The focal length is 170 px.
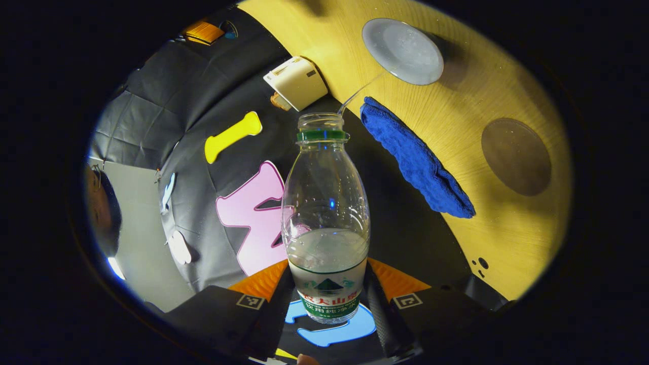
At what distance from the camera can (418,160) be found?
260 millimetres

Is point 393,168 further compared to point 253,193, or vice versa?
point 253,193

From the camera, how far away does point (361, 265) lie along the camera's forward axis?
0.313 ft

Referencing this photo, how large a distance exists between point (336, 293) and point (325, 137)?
11.6 cm

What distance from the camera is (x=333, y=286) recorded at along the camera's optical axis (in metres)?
0.089

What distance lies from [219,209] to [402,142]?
0.616m

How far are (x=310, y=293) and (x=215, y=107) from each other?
3.253 ft

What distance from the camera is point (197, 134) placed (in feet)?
2.206

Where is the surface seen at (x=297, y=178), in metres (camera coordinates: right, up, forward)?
(-0.015, 0.005, 0.092)

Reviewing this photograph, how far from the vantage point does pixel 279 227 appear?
1.380 feet

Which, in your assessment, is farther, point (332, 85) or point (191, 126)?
point (191, 126)

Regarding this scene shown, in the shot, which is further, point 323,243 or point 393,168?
point 393,168

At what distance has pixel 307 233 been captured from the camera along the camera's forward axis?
0.290ft

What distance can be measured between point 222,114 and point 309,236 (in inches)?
33.06

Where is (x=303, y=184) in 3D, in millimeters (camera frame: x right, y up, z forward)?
(-11, 1, 89)

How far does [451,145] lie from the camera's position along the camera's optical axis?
154 mm

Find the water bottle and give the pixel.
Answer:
(326,218)

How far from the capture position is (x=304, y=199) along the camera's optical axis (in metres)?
0.088
